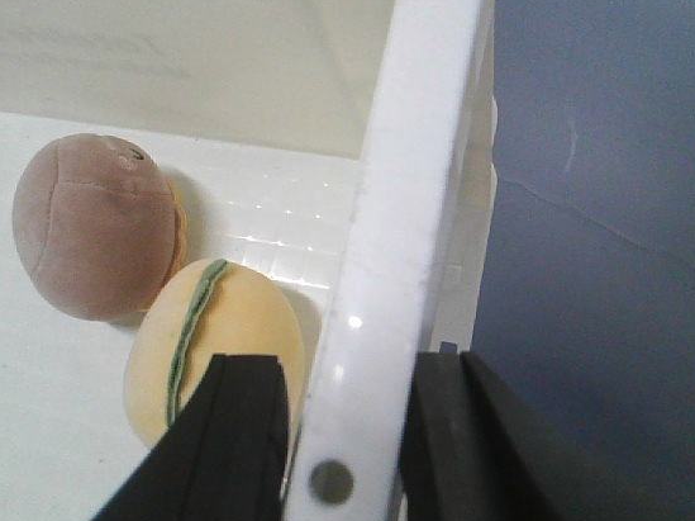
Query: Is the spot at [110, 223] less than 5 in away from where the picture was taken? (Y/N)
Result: N
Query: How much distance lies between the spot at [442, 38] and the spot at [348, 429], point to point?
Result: ~2.6 in
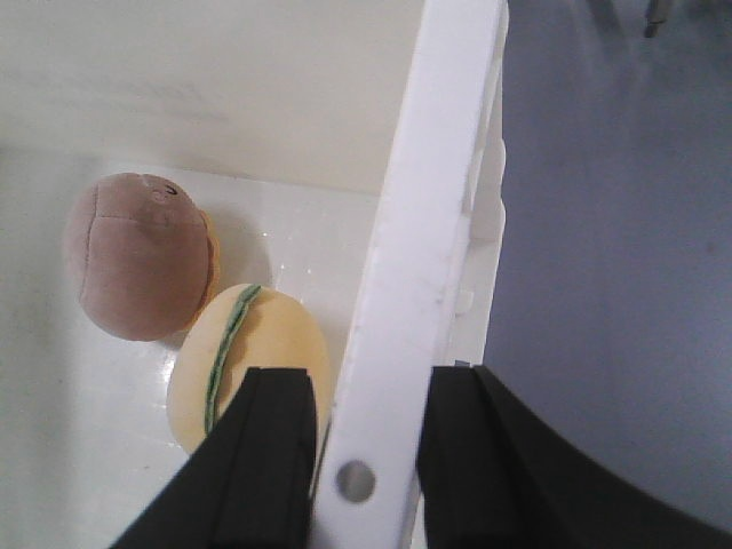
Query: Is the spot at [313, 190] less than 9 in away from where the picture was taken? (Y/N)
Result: N
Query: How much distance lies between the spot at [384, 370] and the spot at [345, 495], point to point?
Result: ~0.8 in
